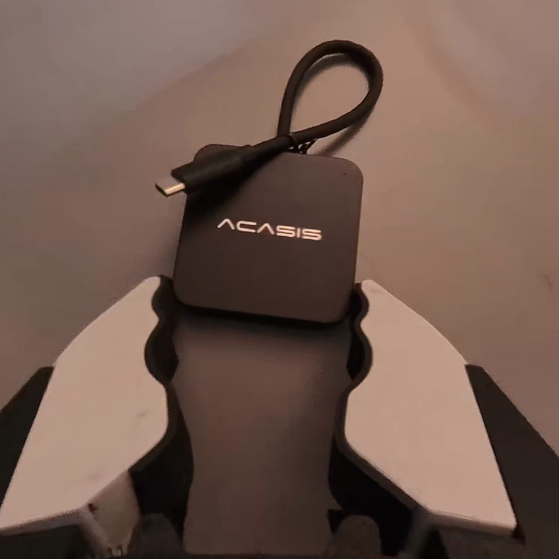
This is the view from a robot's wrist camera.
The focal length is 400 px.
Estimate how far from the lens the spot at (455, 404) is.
about 8.0 cm
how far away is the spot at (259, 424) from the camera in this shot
about 13.2 cm
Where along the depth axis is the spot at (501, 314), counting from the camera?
about 14.7 cm
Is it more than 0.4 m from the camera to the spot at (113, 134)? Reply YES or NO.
NO
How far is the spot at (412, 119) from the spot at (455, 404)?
about 12.6 cm
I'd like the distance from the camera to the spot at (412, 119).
about 16.9 cm
